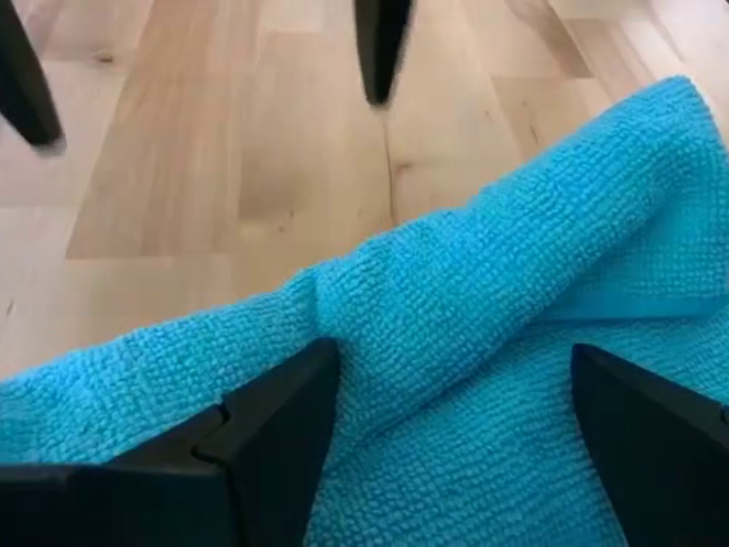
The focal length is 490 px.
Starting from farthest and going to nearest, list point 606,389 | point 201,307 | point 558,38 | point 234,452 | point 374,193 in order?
1. point 558,38
2. point 374,193
3. point 201,307
4. point 606,389
5. point 234,452

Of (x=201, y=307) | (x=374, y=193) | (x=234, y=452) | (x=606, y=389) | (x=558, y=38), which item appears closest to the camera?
(x=234, y=452)

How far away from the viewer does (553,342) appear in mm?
113

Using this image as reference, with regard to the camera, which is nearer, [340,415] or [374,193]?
[340,415]

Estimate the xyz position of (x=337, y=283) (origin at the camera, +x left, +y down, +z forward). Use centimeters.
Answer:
(0.6, 0.2, 10.9)

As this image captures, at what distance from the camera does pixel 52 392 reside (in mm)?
102

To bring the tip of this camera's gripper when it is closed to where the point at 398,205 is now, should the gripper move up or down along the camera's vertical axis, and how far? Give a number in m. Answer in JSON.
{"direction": "up", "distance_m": 0.042}

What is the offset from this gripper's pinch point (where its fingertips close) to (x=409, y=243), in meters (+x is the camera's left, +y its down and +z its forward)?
(0.010, -0.027, 0.003)

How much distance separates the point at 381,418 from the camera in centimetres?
10.0

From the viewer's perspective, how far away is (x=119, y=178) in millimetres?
159

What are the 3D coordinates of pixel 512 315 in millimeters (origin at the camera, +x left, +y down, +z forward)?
(-32, 9, 102)

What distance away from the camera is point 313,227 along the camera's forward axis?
151 millimetres

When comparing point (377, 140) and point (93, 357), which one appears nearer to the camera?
point (93, 357)

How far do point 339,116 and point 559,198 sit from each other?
3.98 inches

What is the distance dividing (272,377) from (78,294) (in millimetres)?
76

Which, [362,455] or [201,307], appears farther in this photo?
[201,307]

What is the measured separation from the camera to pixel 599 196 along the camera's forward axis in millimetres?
101

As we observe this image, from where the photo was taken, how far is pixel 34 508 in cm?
3.8

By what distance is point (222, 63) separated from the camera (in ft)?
0.64

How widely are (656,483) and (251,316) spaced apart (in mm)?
82

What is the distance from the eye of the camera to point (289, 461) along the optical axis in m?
0.08

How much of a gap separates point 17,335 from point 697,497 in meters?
0.15

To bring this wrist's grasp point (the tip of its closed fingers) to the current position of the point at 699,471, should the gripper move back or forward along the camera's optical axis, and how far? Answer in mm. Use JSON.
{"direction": "back", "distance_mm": 46}

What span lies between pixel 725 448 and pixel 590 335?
0.06 meters

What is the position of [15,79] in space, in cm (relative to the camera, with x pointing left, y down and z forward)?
(7.4, -4.1, 11.2)

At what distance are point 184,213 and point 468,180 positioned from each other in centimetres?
9.1

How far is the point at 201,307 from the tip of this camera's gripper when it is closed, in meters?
0.07
